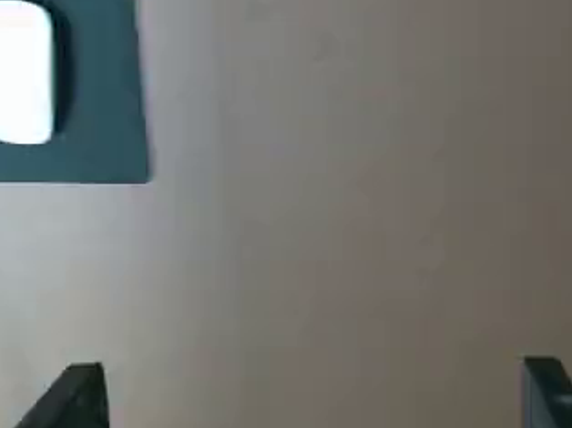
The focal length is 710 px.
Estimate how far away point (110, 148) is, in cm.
56.4
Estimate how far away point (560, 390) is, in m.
0.124
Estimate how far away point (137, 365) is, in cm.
61.4
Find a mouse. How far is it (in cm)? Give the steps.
Position in the image: (11, 70)
Edges: (11, 0), (11, 142)
Size in the image = 142 - 0 = 142 px
Physical size ~ 11.1 cm
Depth = focal length * physical size / size in the image = 710 * 11.1 / 142 = 55.5 cm
